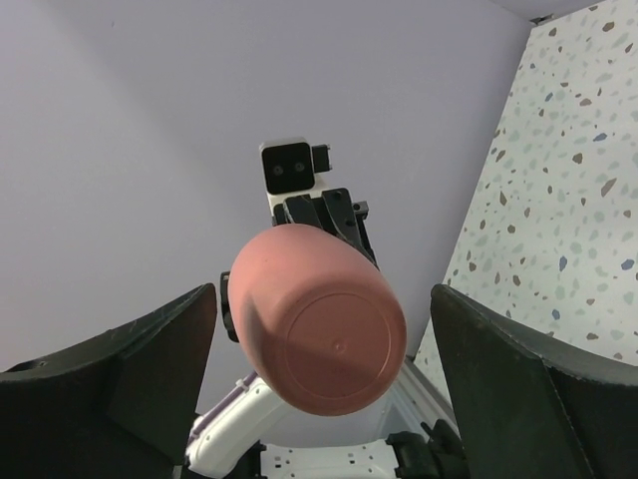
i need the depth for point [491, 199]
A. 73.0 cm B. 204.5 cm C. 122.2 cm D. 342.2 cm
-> A
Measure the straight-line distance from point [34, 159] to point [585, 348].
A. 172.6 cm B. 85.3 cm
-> B
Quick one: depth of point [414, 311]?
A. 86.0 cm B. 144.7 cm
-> A
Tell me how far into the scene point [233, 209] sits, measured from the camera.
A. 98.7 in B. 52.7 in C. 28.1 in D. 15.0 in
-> C
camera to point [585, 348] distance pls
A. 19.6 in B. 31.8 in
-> A
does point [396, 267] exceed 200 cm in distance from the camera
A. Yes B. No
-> B
